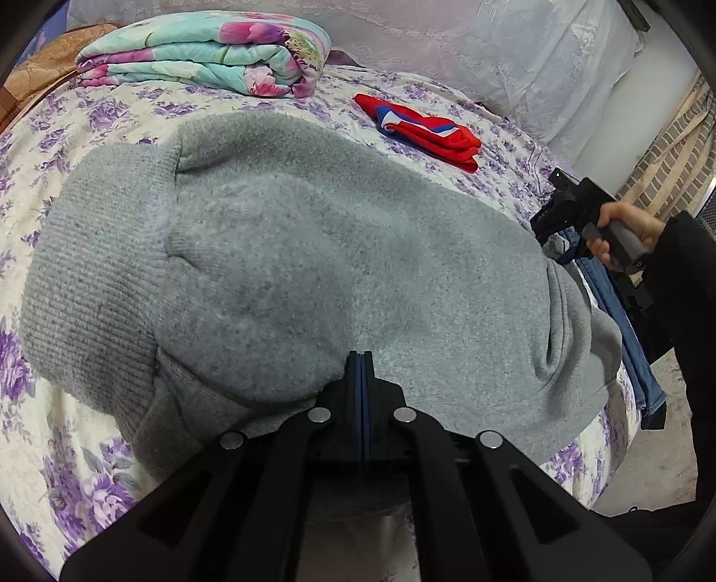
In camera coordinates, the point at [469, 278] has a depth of 18 cm.
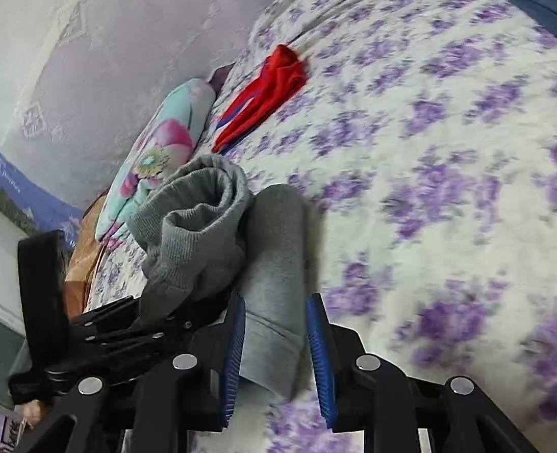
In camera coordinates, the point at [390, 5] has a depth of 42 cm.
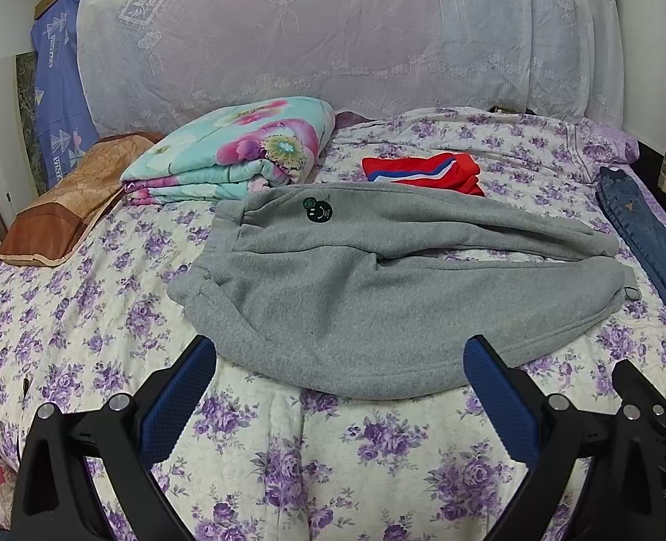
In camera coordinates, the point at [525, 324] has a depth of 26 cm.
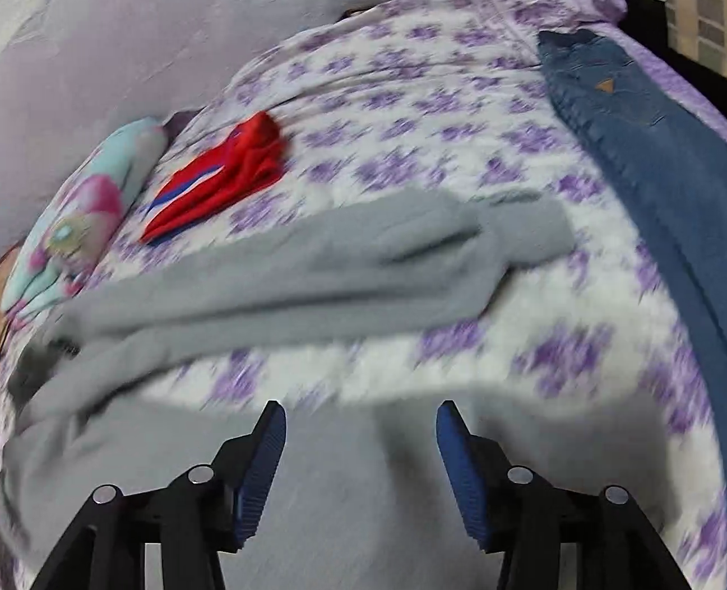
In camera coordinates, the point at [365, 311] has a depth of 22 cm.
